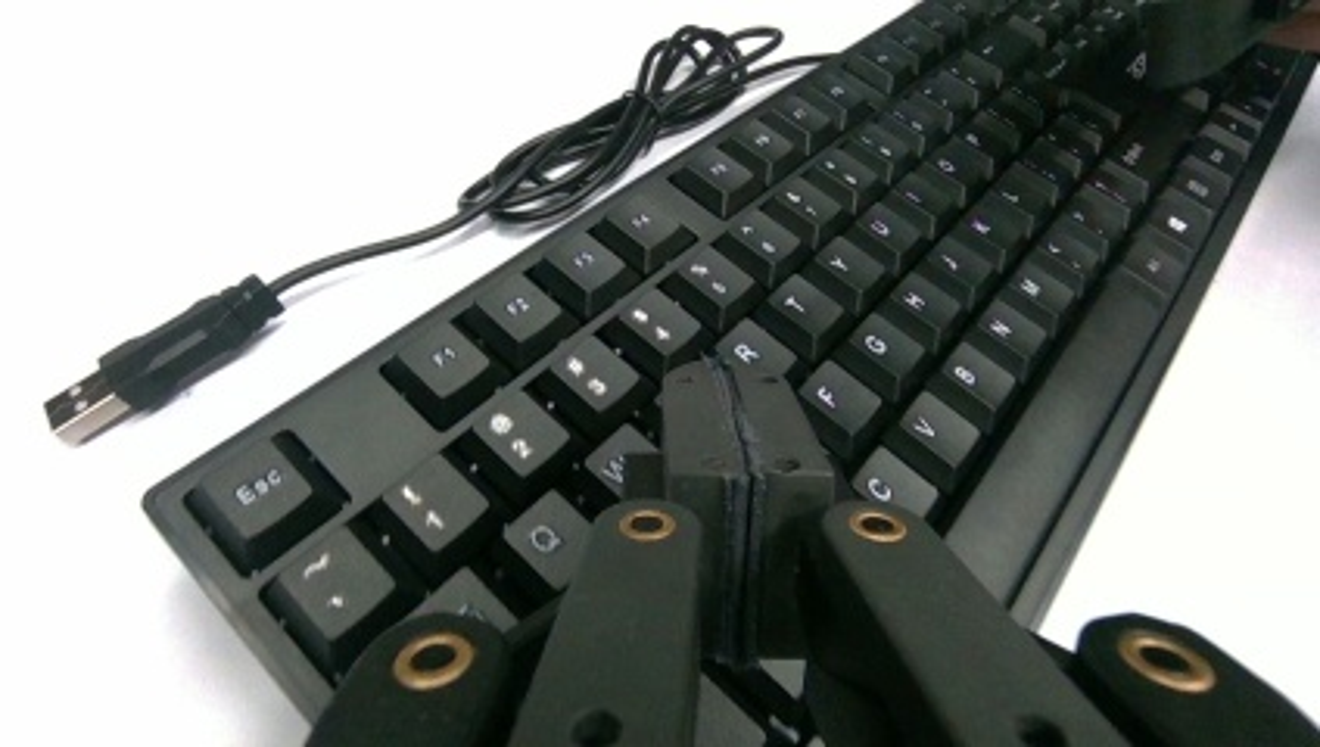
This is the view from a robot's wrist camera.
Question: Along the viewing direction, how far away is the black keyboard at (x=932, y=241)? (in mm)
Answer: About 174 mm

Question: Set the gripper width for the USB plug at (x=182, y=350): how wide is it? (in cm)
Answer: About 1.3 cm

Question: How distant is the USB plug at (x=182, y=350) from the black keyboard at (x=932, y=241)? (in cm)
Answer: About 17.4 cm

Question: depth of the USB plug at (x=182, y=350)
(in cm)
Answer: About 13.6 cm

